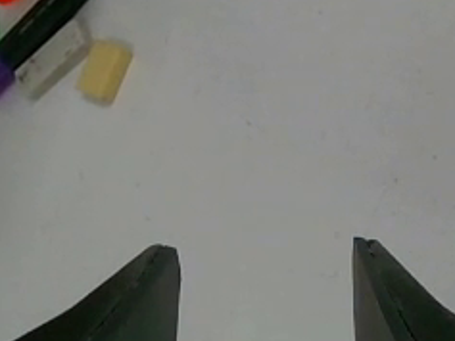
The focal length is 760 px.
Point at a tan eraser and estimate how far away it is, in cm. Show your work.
Pixel: (110, 58)
Edge pixels: (91, 101), (116, 41)
Apparent span = sqrt((116 - 91)^2 + (101 - 41)^2) = 65 px
Real span ≈ 3.7 cm
Distance from the camera = focal length * real span / apparent span = 760 * 3.7 / 65 = 43.3 cm
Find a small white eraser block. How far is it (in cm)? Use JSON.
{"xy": [68, 48], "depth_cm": 45.2}
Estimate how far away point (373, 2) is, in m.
0.372
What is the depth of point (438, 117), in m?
0.345
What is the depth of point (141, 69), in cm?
43.5
